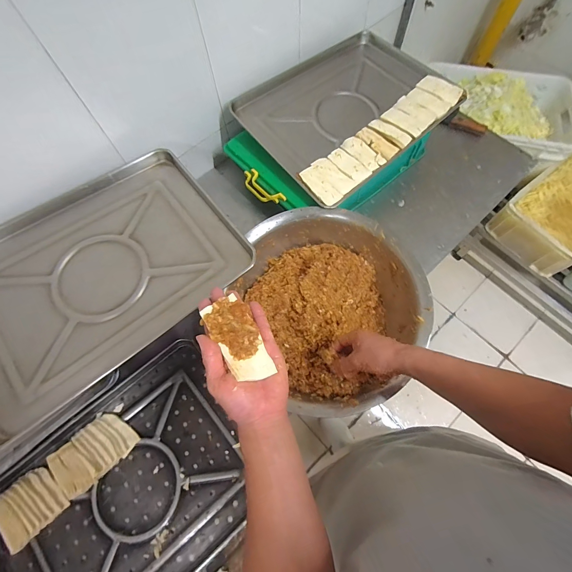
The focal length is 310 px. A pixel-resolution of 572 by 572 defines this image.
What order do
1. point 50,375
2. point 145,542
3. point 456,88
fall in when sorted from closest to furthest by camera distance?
point 50,375
point 145,542
point 456,88

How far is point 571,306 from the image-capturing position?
4.723ft

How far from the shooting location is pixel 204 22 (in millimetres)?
824

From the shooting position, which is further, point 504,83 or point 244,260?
point 504,83

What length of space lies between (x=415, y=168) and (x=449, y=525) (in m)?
0.95

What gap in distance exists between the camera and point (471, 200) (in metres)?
0.91

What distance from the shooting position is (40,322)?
24.11 inches

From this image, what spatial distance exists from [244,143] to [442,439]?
32.12 inches

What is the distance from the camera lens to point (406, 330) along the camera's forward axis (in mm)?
702

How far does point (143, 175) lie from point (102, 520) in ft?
2.54

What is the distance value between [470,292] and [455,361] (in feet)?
4.51

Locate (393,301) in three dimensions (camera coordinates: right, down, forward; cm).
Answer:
(27.2, 3.8, 77.9)

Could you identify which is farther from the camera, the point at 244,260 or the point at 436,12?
the point at 436,12

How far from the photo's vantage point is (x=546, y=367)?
1.53 meters

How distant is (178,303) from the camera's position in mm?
627

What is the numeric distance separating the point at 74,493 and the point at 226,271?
1.895 ft

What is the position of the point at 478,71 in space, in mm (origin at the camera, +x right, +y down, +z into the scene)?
(932, -1039, 1490)

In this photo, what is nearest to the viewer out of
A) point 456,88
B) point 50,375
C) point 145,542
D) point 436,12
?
point 50,375

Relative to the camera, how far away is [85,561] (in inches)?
25.17

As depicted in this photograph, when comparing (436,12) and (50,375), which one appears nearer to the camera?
(50,375)

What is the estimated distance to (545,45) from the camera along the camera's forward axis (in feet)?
4.92

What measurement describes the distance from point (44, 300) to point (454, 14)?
6.283ft

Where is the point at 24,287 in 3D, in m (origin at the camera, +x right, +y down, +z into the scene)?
(-0.540, 0.004, 0.637)
